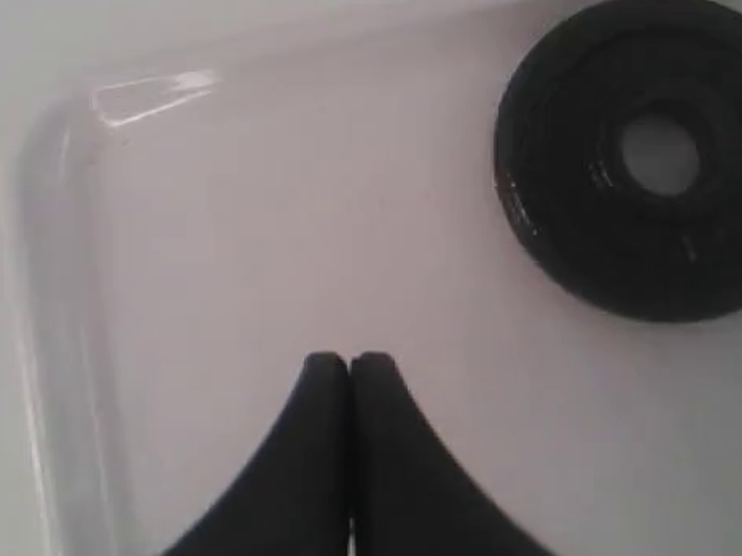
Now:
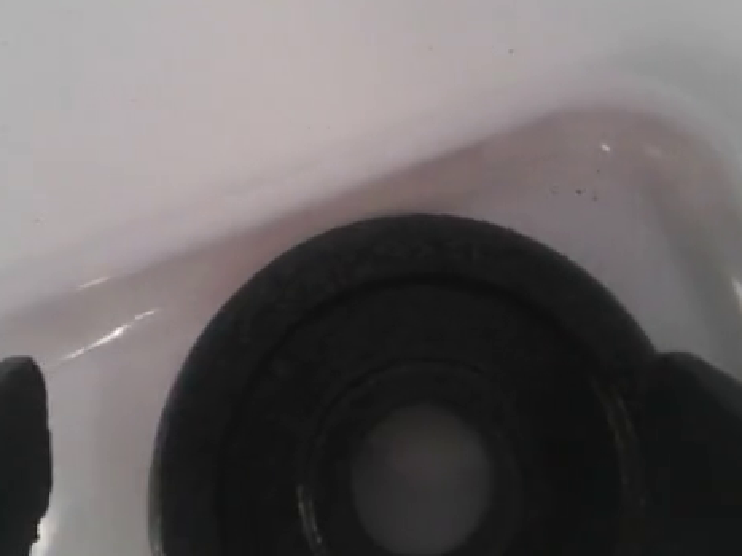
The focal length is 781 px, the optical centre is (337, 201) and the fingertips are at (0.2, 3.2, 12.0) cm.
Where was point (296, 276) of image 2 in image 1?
[599, 18]
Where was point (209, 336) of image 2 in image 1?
[542, 45]
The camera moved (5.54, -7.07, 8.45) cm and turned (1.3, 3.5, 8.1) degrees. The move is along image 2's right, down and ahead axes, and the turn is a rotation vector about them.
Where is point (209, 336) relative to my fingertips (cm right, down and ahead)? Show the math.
Match in image 1: (542, 45)
Lens distortion: small
Corrected for the turn = (542, 45) rotated by (-1.3, -3.5, -8.1) degrees = (469, 42)
Parallax in y = 42 - 336 = -294 px
Pixels from centre = 42 - 201 = -159 px
Depth = (focal length * move down - pixels from centre * move ahead) / parallax = (781 * (-7.07) - (-159) * 8.45) / (-294) = (-5521.67 - (-1343.55)) / (-294) = -4178.12 / (-294) = 14.2 cm
Right of the camera = (x - centre x) * depth / focal length = (209 - 337) * 14.2 / 781 = -2.3 cm
Down from the camera = (y - centre y) * depth / focal length = (336 - 201) * 14.2 / 781 = 2.5 cm
From the fingertips = (right, down, depth) - fingertips = (-2.3, 2.5, 14.2) - (0.2, 3.2, 12.0) = (-2.5, -0.7, 2.2) cm
Between the fingers? no
